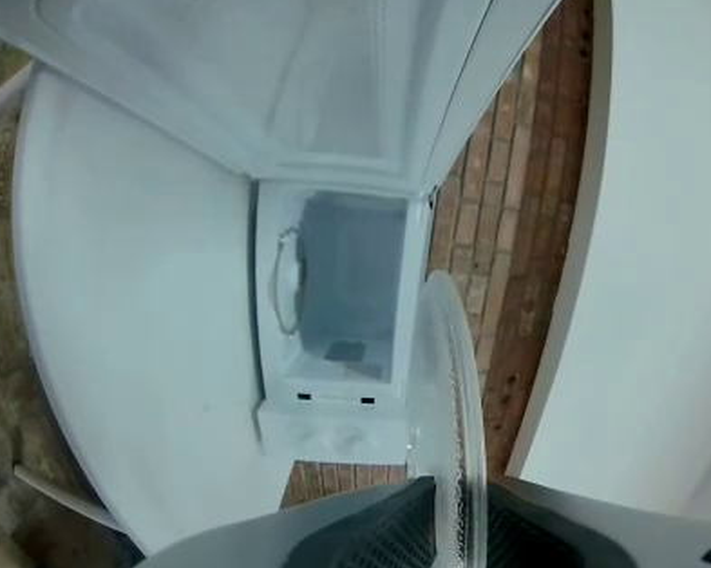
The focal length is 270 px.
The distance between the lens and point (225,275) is 387 mm.
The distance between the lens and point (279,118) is 229 mm.
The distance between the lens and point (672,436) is 519 mm.
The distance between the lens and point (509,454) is 748 mm.
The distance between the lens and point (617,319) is 511 mm.
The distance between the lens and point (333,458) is 397 mm.
